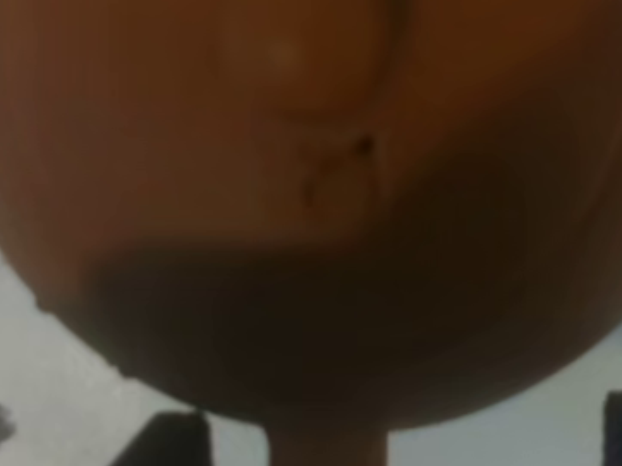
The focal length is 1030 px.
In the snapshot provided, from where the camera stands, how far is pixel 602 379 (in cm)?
16.5

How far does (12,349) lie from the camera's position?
165 millimetres

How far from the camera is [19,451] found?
0.170 meters

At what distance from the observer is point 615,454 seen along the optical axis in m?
0.112

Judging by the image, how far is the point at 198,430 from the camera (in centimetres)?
11.1

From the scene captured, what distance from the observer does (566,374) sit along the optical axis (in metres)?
0.166

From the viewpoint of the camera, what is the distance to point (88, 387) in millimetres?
166

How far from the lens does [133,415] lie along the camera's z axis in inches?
6.55

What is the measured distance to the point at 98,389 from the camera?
0.166m
